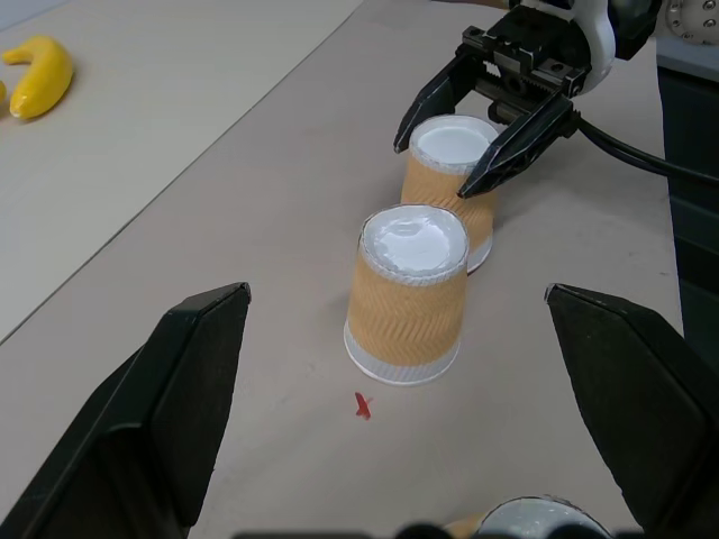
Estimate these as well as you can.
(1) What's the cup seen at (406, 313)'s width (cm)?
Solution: I'd estimate 5.7 cm.
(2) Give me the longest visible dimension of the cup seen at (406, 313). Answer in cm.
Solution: That's around 9.9 cm.
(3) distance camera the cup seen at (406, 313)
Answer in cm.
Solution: I'd say 20.9 cm.
